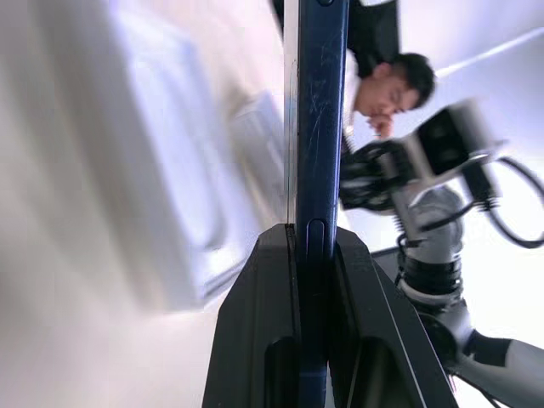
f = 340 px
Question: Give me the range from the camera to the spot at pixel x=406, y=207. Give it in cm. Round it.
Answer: 26 centimetres

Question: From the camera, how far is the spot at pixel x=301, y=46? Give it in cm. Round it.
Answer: 7 centimetres

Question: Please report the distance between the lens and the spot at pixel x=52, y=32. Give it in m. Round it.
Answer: 0.16 metres

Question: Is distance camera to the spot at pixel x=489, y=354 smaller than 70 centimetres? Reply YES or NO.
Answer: YES

